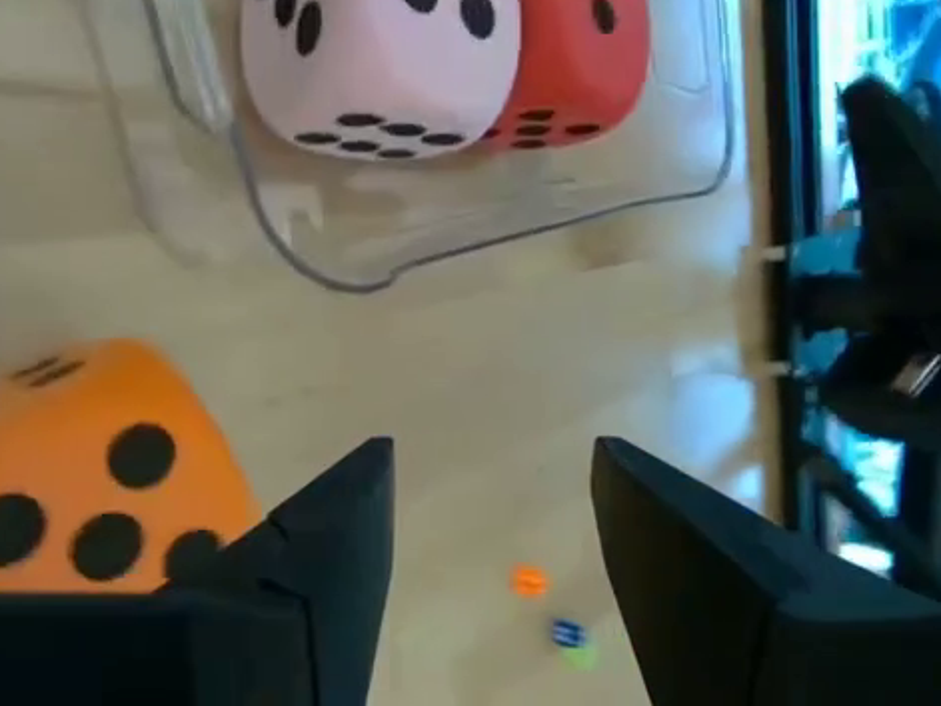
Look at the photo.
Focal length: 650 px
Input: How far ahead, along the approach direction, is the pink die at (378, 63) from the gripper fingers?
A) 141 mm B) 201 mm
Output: A
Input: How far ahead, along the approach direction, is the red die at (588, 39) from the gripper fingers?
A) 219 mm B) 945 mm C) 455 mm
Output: A
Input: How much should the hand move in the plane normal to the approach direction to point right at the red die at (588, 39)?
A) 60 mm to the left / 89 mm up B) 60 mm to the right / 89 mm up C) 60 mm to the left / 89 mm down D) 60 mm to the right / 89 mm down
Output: B
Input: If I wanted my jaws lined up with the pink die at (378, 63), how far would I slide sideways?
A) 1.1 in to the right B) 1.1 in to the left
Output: B
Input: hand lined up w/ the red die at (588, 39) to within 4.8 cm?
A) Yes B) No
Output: B
